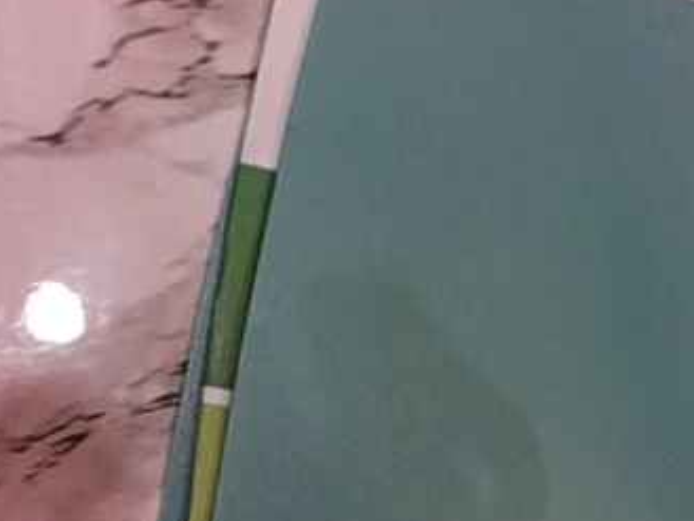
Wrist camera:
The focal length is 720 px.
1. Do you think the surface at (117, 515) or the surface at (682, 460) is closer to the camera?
the surface at (117, 515)
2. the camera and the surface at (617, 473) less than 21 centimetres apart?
yes
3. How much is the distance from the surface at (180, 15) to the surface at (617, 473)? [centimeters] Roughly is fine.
roughly 12 centimetres
